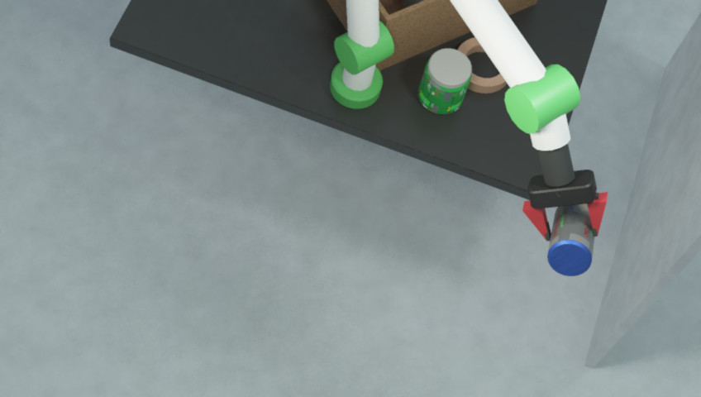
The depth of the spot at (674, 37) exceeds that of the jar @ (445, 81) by 1.03 metres.
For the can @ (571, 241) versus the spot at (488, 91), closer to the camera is the can @ (571, 241).
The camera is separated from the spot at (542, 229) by 1.82 metres.
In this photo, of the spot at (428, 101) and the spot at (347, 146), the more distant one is the spot at (347, 146).
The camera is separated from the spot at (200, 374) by 2.60 metres.
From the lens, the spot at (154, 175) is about 2.81 metres away.
